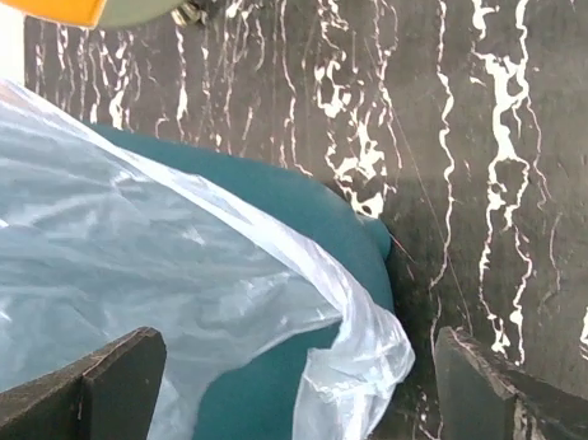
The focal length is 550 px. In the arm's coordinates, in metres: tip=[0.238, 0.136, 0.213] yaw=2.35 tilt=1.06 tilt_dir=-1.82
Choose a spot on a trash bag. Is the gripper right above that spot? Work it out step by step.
Trash bag: at (59, 244)
Where the gripper would land: (561, 297)
Gap right in the picture ≈ -0.060 m
Gap up in the picture ≈ 0.027 m
Picture right, in the arm's axes = (cos(yaw), sin(yaw)) = (cos(2.35), sin(2.35)) = (-0.703, 0.711)
Picture up, in the arm's axes = (-sin(yaw), cos(yaw)) = (-0.711, -0.703)
Move = gap right × picture right + gap up × picture up = -0.060 × (-0.703, 0.711) + 0.027 × (-0.711, -0.703) = (0.023, -0.062) m
Goal = tip + move = (0.238, 0.136) + (0.023, -0.062) = (0.261, 0.074) m
Distance to move = √(0.023² + (-0.062)²) = 0.066 m
Lined up (within 0.02 m)? 0.066 ≥ 0.02, so no
